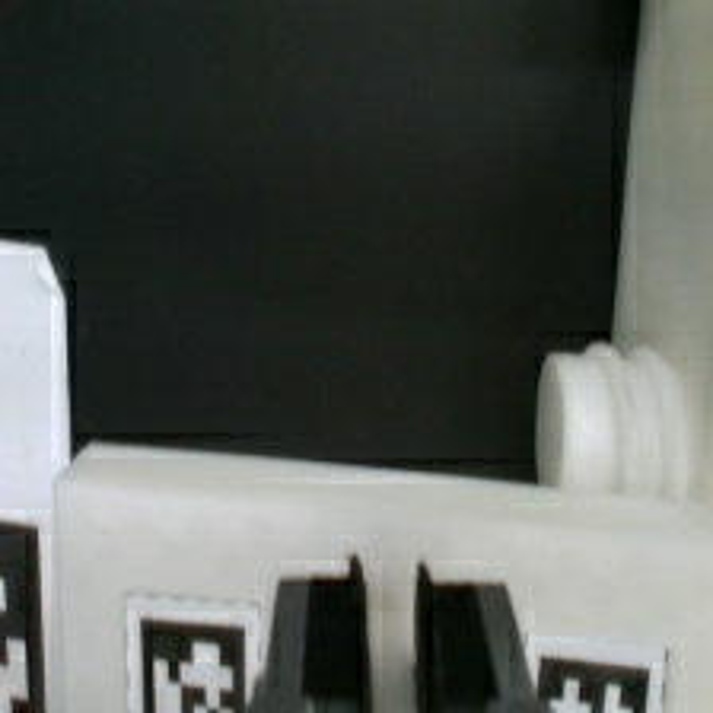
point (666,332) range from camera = 114 millimeters
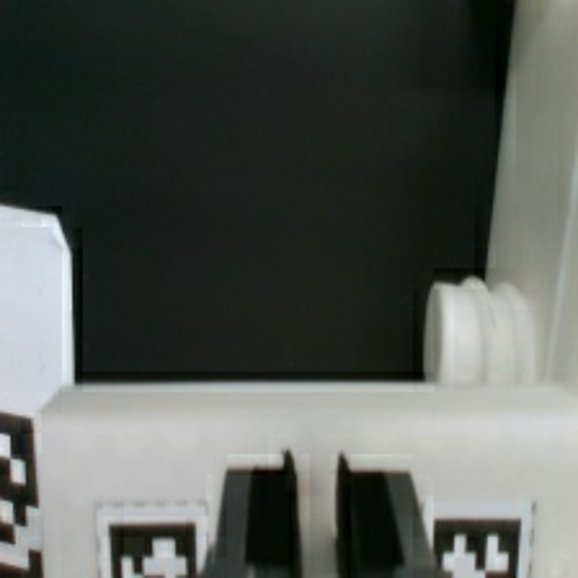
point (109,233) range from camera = 160 millimeters
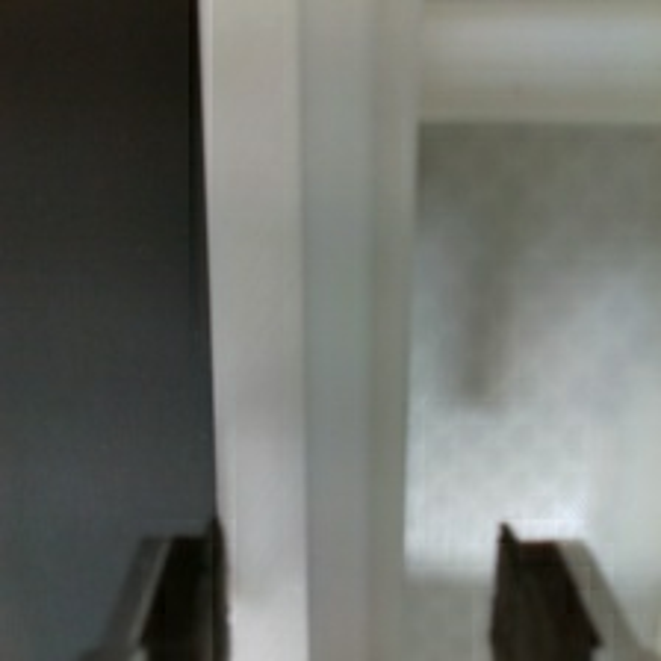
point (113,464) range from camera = 124 millimeters
